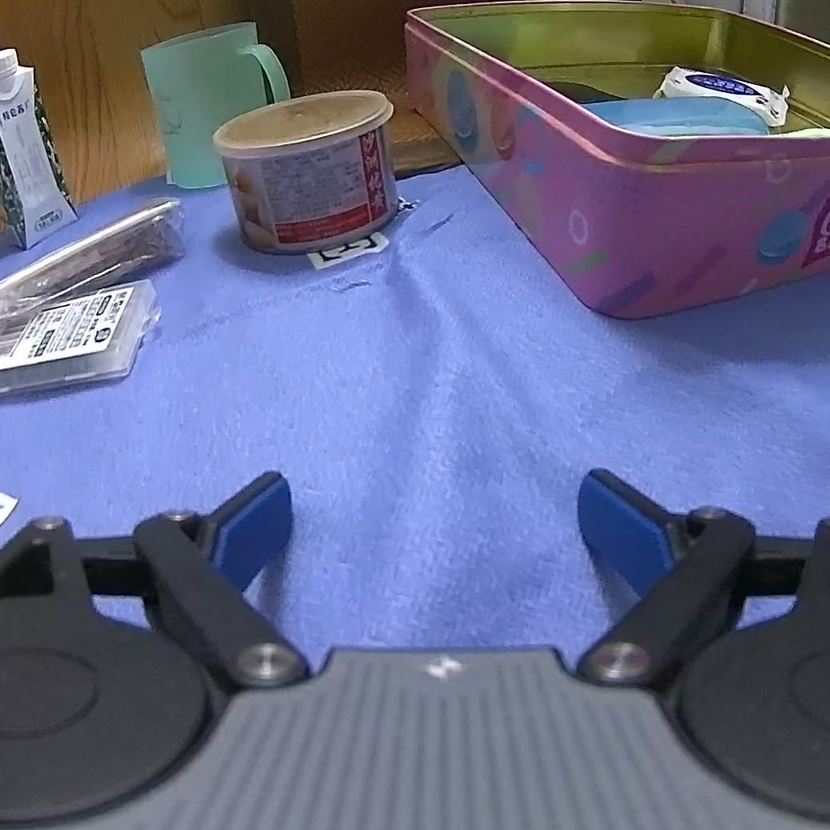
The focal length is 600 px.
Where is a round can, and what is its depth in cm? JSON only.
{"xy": [308, 170], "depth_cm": 24.1}
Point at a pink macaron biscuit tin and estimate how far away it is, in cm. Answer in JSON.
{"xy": [733, 210], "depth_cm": 18.7}
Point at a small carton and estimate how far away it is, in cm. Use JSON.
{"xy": [16, 146], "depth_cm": 28.9}
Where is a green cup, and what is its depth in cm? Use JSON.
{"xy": [212, 102], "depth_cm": 32.9}
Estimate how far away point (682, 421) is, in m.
0.171
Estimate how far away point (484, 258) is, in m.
0.243
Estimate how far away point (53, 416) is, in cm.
18.7
